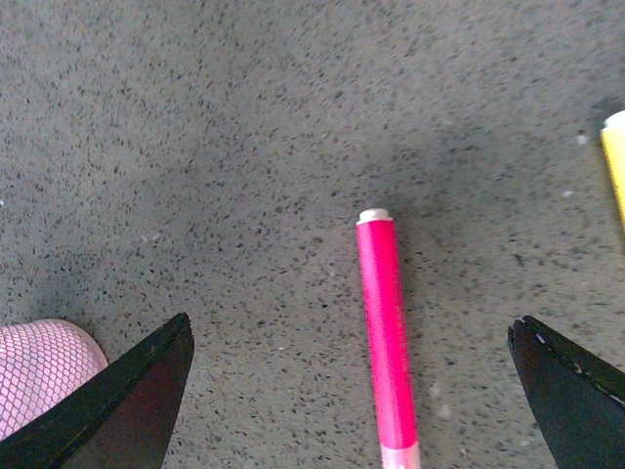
- quick check: the spot at (137, 106) or the spot at (503, 104) closer to cam? Tell me briefly.
- The spot at (503, 104) is closer.
- Is the gap between the camera and the spot at (470, 56) smaller than 10 cm?
- No
- How far is the spot at (77, 339) from me, looking through this camera? Tell me briefly.
- The depth is 20.0 cm.
- Which sits further from the lens, the spot at (87, 401) or the spot at (499, 96)? Tell me briefly.
- The spot at (499, 96) is the farther one.
- So how far away from us is the spot at (314, 123) in this picture? Tell me briefly.
- Somewhere near 18.1 cm.
